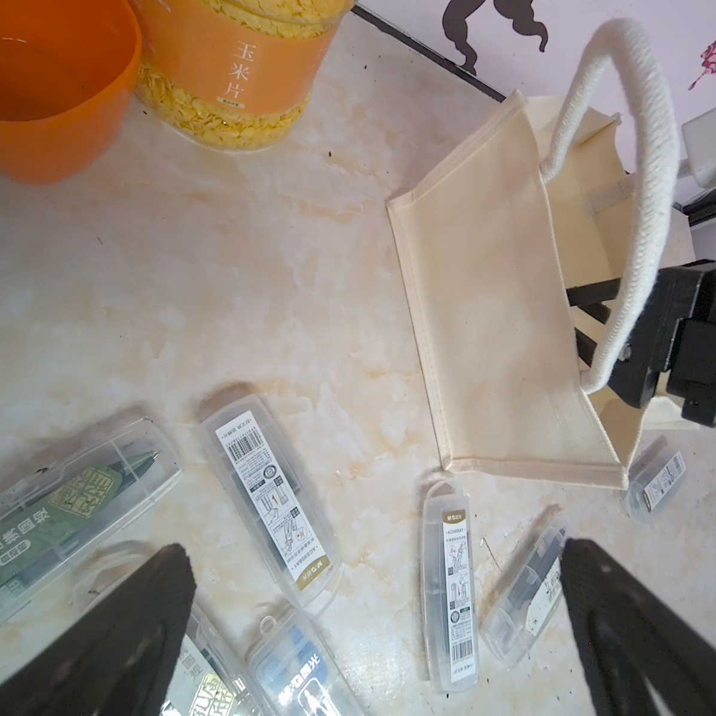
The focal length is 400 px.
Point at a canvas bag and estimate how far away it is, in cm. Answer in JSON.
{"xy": [497, 232], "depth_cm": 27.7}
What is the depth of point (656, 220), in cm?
14.4
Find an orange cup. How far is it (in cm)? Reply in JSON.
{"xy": [16, 73], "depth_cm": 24.5}
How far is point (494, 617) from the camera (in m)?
0.34
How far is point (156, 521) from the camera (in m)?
0.24
